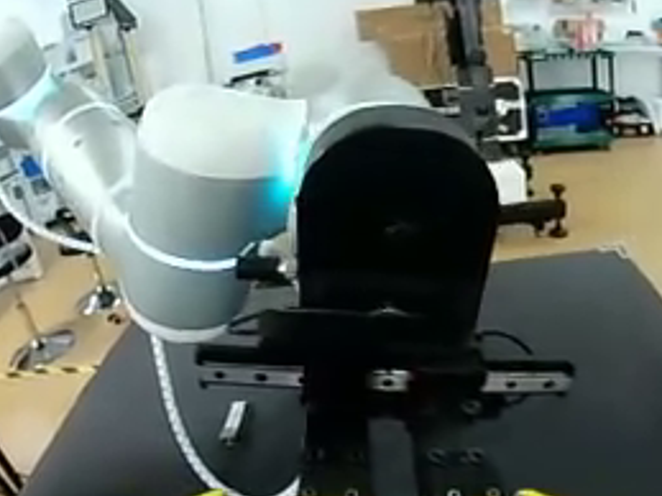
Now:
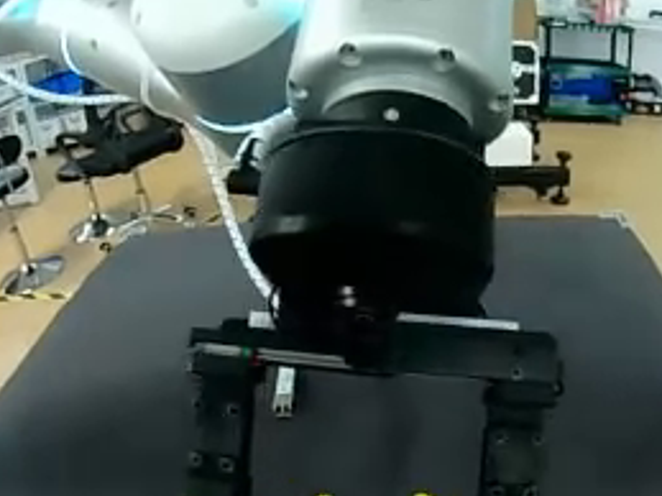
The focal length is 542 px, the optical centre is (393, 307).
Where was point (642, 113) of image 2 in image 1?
[630, 136]
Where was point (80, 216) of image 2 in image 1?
[85, 288]
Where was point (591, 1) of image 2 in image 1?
[568, 29]
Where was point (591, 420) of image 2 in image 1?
[610, 449]
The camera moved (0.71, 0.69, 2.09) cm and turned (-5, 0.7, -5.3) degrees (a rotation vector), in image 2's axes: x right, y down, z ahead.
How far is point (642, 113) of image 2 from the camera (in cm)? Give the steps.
Match in image 1: (630, 136)
Lens distortion: too large to triangulate
Estimated depth ≈ 357.7 cm
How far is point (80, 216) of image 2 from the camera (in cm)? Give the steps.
Match in image 1: (85, 288)
Lens distortion: too large to triangulate
Estimated depth ≈ 282.7 cm
